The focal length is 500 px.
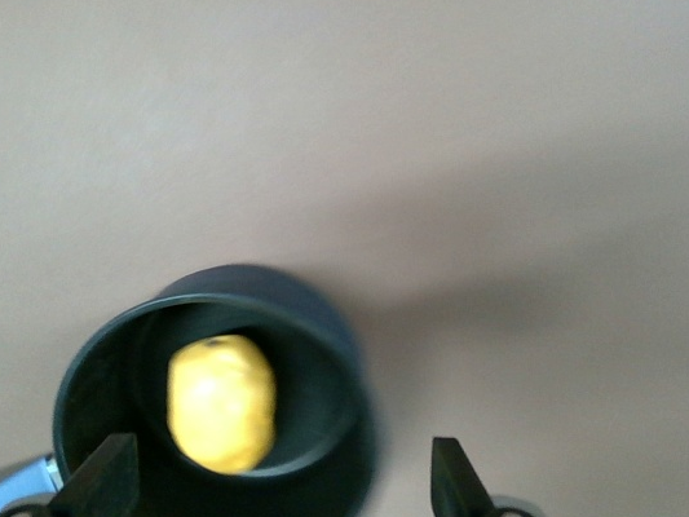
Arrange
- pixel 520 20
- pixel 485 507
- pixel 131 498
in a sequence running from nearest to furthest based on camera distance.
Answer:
pixel 485 507
pixel 131 498
pixel 520 20

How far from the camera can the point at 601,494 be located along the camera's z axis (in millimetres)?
346

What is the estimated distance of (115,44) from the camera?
0.290 metres

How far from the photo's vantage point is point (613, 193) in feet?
1.000

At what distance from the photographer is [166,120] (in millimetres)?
299

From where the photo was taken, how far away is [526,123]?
297 millimetres

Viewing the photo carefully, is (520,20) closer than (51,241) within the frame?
Yes

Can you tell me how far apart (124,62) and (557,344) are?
1.048 feet

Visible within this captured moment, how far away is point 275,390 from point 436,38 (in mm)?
236

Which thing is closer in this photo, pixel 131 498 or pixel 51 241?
pixel 131 498

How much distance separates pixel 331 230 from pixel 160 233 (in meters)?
0.109

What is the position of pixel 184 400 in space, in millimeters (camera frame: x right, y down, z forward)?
(-90, 79, 275)

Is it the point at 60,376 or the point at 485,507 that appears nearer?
the point at 485,507

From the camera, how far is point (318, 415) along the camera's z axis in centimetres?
32.7

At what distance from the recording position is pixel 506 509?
0.363ft

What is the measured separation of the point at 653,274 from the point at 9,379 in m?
0.430

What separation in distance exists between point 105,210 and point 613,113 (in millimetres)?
312

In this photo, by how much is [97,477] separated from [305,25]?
0.255m

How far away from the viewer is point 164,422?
12.87 inches

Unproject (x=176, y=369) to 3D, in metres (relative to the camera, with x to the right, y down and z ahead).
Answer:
(-0.096, 0.063, 0.280)

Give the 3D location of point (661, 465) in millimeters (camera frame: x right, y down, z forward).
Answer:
(213, 140, 340)

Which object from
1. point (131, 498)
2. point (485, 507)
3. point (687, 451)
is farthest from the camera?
point (687, 451)

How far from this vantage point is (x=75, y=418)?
26.8 cm
